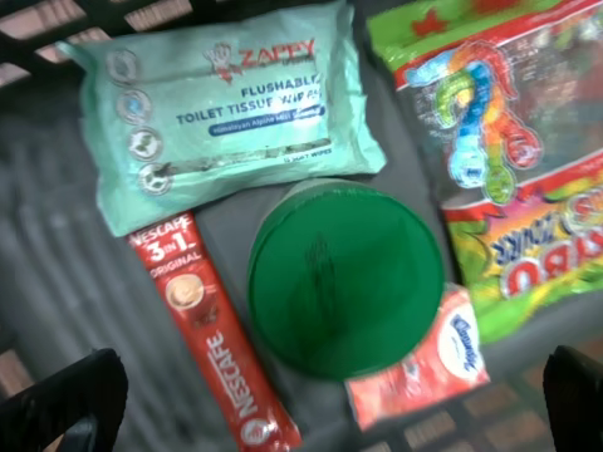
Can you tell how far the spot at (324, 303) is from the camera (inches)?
Maybe 5.1 inches.

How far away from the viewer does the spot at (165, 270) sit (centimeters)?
20.0 centimeters, roughly.

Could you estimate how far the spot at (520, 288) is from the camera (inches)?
That's 7.9 inches.

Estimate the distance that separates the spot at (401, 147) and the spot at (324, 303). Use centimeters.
It's about 11.1 centimeters.

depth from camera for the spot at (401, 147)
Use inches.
It's 8.2 inches away.

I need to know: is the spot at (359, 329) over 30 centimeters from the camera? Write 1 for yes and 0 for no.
0

